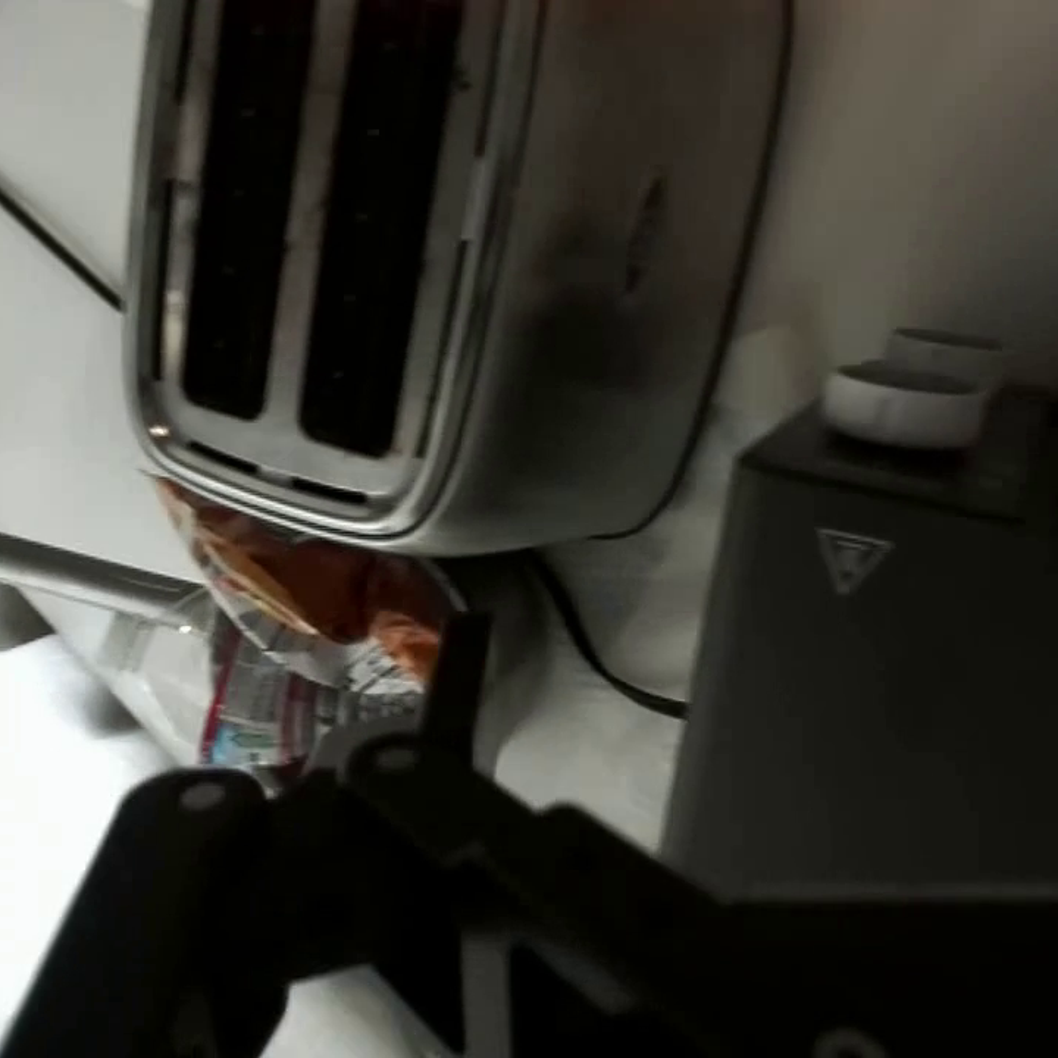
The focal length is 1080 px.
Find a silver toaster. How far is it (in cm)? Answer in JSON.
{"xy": [451, 178], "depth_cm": 31.3}
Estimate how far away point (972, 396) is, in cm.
27.1
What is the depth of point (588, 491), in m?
0.384
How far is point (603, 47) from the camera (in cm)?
31.4
